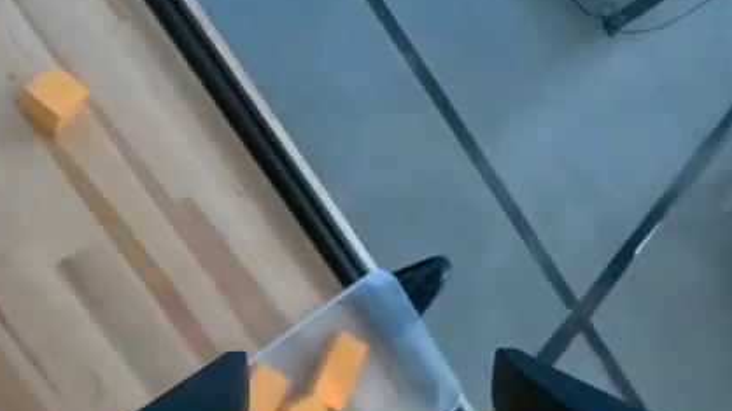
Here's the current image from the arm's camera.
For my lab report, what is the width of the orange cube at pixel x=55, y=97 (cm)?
Around 4.4 centimetres, I'd say.

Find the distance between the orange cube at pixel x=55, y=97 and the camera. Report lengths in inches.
That's 15.1 inches.

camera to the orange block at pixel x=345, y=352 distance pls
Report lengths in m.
The orange block at pixel x=345, y=352 sits about 0.466 metres away.

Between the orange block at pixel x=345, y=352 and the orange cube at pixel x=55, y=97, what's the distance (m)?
Close to 0.285 metres.

